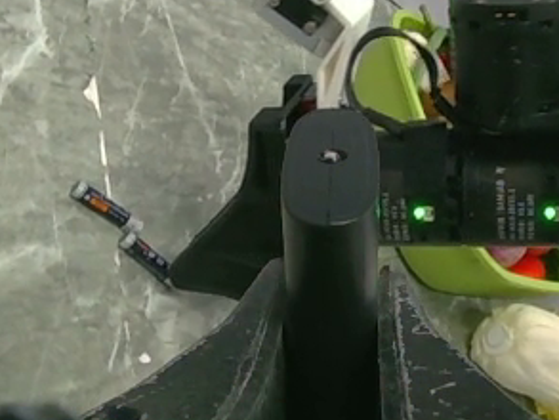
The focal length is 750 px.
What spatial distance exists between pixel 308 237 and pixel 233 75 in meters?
0.491

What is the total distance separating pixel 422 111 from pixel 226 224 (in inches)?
11.32

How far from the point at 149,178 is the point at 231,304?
9.1 cm

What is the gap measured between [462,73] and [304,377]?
229 millimetres

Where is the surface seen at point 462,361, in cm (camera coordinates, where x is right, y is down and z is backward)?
(2.4, 2.0, -9.5)

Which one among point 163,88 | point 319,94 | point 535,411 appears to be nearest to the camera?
point 319,94

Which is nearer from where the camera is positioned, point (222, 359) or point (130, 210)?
point (222, 359)

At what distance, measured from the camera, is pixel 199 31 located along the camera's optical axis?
569mm

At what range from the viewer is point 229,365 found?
0.095m

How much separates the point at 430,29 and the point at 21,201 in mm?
439

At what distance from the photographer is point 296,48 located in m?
0.668

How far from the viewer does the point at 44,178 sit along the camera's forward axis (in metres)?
0.407

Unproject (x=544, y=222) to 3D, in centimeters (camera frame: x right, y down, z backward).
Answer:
(11.7, 0.6, -31.9)

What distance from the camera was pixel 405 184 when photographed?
13.07 inches

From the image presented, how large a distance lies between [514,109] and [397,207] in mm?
69

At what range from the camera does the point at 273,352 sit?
100mm

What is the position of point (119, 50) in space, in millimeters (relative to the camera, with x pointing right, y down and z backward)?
(-102, -102, -494)

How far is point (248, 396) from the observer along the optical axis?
0.085 m

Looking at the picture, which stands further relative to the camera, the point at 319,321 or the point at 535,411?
the point at 535,411

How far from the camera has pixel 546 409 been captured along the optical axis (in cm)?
68.0

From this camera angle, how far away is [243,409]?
0.263 ft

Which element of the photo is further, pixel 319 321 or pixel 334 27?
pixel 334 27

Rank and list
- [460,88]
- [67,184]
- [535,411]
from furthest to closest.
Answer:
[535,411]
[67,184]
[460,88]
